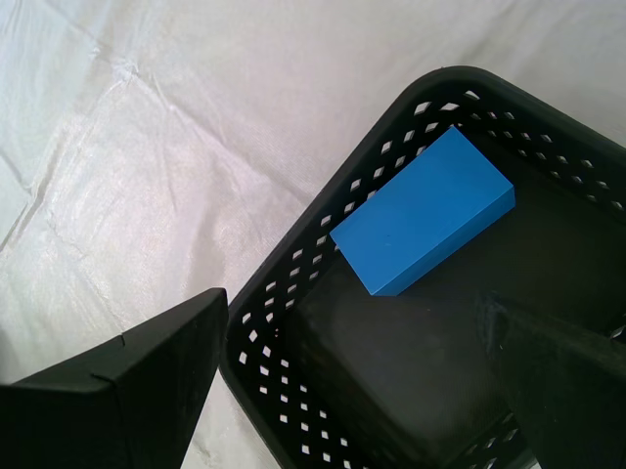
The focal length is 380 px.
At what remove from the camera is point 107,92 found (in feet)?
1.147

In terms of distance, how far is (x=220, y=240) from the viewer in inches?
10.74

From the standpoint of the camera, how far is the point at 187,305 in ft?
0.298

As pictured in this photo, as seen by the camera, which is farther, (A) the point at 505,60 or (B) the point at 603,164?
(A) the point at 505,60

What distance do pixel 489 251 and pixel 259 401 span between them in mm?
138

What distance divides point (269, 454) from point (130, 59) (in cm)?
34.4

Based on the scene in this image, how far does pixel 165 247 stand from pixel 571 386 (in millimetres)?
280

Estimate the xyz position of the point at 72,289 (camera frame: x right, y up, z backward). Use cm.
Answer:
(-22.3, -4.8, -34.2)

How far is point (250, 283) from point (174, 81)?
0.684ft

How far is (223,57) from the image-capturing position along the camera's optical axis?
290mm

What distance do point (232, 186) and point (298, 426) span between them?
16.4 centimetres

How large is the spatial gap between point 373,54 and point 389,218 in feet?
0.383

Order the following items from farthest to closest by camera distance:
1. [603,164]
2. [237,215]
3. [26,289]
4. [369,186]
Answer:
[26,289] → [237,215] → [369,186] → [603,164]

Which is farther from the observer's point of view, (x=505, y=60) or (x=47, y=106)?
(x=47, y=106)

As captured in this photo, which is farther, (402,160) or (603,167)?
(402,160)

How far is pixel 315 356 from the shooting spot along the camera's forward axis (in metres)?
0.228

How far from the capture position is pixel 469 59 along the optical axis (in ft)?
0.681

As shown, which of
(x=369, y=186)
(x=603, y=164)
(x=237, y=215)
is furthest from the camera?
(x=237, y=215)

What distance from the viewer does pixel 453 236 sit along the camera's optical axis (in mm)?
175

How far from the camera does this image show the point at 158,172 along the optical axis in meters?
0.307

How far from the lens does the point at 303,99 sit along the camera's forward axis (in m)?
0.254

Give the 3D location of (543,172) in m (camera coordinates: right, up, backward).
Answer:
(0.110, 0.032, -0.184)

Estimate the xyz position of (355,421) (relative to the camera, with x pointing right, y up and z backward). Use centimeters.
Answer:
(2.1, -10.4, -21.2)
